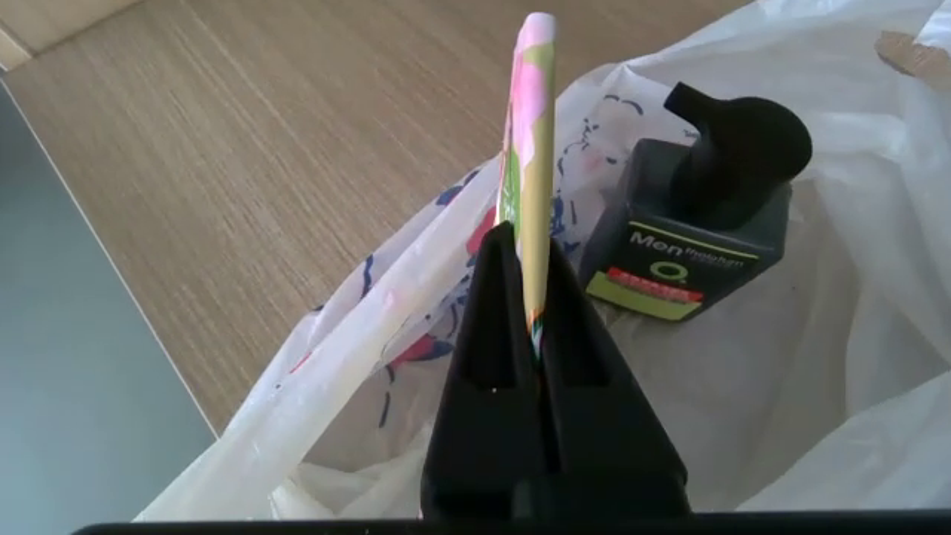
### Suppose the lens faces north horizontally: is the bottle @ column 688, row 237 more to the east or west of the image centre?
east

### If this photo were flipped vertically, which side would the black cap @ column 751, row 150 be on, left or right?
right

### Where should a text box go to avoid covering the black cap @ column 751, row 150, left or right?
left

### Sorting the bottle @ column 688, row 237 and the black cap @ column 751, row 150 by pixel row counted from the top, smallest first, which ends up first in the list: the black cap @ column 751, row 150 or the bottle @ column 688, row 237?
the black cap

